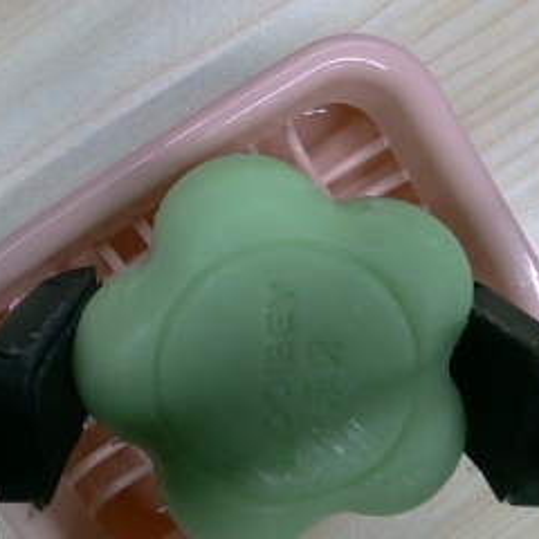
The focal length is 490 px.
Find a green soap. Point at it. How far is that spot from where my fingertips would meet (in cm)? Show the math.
Where the fingertips would meet: pixel (255, 302), depth ≈ 11.4 cm
Green soap: pixel (263, 342), depth ≈ 7.0 cm
Ahead = object depth - fingertip depth = 7.0 - 11.4 = -4.4 cm
Right of the fingertips ≈ -0.2 cm
Down from the fingertips ≈ 0.3 cm
Straight-line distance = √(ahead² + right² + down²) = √((-4.4)² + (-0.2)² + 0.3²) = 4.4 cm
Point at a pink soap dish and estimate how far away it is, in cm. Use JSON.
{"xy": [344, 111], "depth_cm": 11.4}
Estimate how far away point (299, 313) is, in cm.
7.0
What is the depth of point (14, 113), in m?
0.122
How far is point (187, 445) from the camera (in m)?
0.073
